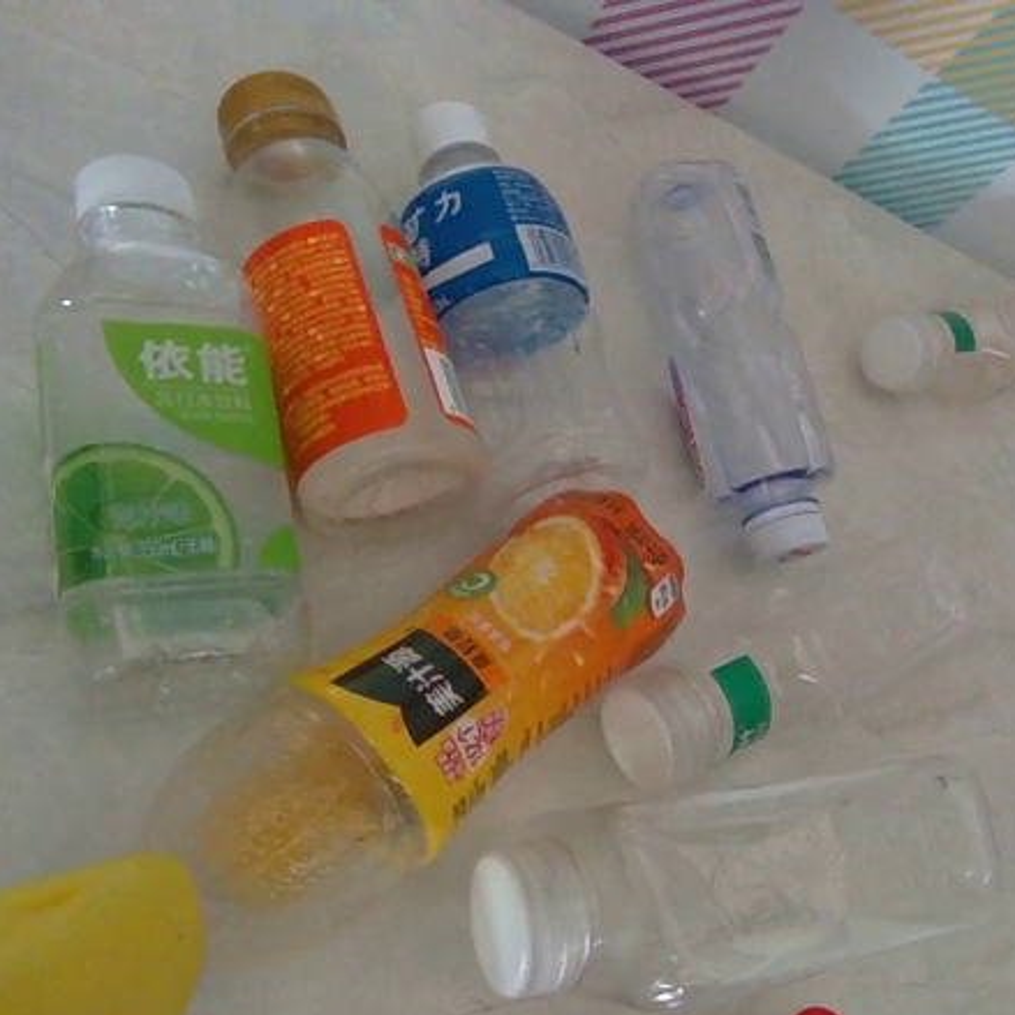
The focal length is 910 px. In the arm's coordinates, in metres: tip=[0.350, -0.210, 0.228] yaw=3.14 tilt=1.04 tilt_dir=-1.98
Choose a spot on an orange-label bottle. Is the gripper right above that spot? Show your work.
Orange-label bottle: pixel (461, 687)
Where the gripper would land: (232, 969)
Error right in the picture ≈ 0.034 m
Error up in the picture ≈ 0.069 m
Picture right, in the arm's axes = (cos(yaw), sin(yaw)) = (cos(3.14), sin(3.14)) = (-1.000, 0.002)
Picture up, in the arm's axes = (-sin(yaw), cos(yaw)) = (-0.002, -1.000)
Move = error right · picture right + error up · picture up = 0.034 · (-1.000, 0.002) + 0.069 · (-0.002, -1.000) = (-0.034, -0.069) m
Goal = tip + move = (0.350, -0.210) + (-0.034, -0.069) = (0.316, -0.279) m
Length of the move = √((-0.034)² + (-0.069)²) = 0.077 m
Lined up (within 0.02 m)? 0.077 ≥ 0.02, so no
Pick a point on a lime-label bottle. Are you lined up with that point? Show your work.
Lime-label bottle: pixel (174, 514)
Where the gripper would land: (232, 969)
Error right in the picture ≈ -0.044 m
Error up in the picture ≈ 0.101 m
Picture right, in the arm's axes = (cos(yaw), sin(yaw)) = (cos(3.14), sin(3.14)) = (-1.000, 0.002)
Picture up, in the arm's axes = (-sin(yaw), cos(yaw)) = (-0.002, -1.000)
Move = error right · picture right + error up · picture up = -0.044 · (-1.000, 0.002) + 0.101 · (-0.002, -1.000) = (0.044, -0.101) m
Goal = tip + move = (0.350, -0.210) + (0.044, -0.101) = (0.394, -0.311) m
Length of the move = √(0.044² + (-0.101)²) = 0.110 m
Lined up (within 0.02 m)? 0.110 ≥ 0.02, so no
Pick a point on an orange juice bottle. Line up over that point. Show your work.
Orange juice bottle: pixel (331, 791)
Where the gripper would land: (232, 969)
Error right in the picture ≈ 0.006 m
Error up in the picture ≈ 0.039 m
Picture right, in the arm's axes = (cos(yaw), sin(yaw)) = (cos(3.14), sin(3.14)) = (-1.000, 0.002)
Picture up, in the arm's axes = (-sin(yaw), cos(yaw)) = (-0.002, -1.000)
Move = error right · picture right + error up · picture up = 0.006 · (-1.000, 0.002) + 0.039 · (-0.002, -1.000) = (-0.006, -0.039) m
Goal = tip + move = (0.350, -0.210) + (-0.006, -0.039) = (0.344, -0.249) m
Length of the move = √((-0.006)² + (-0.039)²) = 0.039 m
Lined up already (within 0.02 m)? 0.039 ≥ 0.02, so no
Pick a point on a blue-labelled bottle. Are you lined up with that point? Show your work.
Blue-labelled bottle: pixel (743, 391)
Where the gripper would land: (232, 969)
Error right in the picture ≈ 0.149 m
Error up in the picture ≈ 0.218 m
Picture right, in the arm's axes = (cos(yaw), sin(yaw)) = (cos(3.14), sin(3.14)) = (-1.000, 0.002)
Picture up, in the arm's axes = (-sin(yaw), cos(yaw)) = (-0.002, -1.000)
Move = error right · picture right + error up · picture up = 0.149 · (-1.000, 0.002) + 0.218 · (-0.002, -1.000) = (-0.149, -0.218) m
Goal = tip + move = (0.350, -0.210) + (-0.149, -0.218) = (0.201, -0.428) m
Length of the move = √((-0.149)² + (-0.218)²) = 0.264 m
Lined up (within 0.02 m)? 0.264 ≥ 0.02, so no
